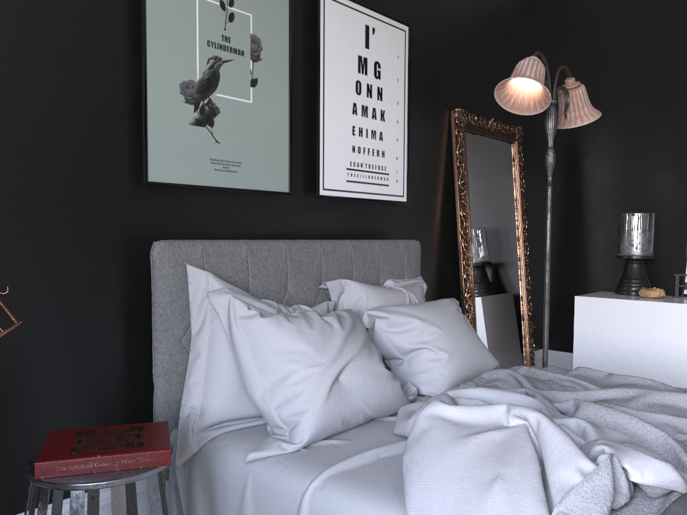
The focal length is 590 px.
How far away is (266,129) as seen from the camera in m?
2.81

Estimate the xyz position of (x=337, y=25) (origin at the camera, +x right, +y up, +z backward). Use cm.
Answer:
(-3, 129, -313)

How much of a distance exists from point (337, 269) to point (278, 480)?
134 cm

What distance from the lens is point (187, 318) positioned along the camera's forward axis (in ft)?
7.85

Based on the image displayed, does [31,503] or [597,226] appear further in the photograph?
[597,226]

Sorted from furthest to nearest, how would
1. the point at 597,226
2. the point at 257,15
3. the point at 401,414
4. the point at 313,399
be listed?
1. the point at 597,226
2. the point at 257,15
3. the point at 401,414
4. the point at 313,399

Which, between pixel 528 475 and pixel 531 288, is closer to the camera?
pixel 528 475

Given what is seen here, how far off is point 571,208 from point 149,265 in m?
3.84

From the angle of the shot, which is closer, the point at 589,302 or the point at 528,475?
the point at 528,475

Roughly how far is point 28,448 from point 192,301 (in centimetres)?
77

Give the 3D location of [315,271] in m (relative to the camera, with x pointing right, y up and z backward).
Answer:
(-0.14, -0.01, -2.92)

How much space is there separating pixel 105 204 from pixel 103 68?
1.71ft

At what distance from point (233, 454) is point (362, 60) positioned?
2230 millimetres

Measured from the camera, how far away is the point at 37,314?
2.13m

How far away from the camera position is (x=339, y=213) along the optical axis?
328cm

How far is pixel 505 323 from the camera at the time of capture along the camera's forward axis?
4441 mm

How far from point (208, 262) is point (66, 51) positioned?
3.07ft

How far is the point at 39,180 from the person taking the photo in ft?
6.94

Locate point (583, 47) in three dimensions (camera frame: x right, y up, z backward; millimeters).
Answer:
(2001, 1848, -4962)

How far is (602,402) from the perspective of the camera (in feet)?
7.17

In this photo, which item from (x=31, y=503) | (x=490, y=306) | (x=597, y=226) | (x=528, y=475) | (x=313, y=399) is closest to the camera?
(x=528, y=475)

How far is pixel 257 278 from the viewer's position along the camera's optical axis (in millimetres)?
2648

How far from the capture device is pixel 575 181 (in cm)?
505
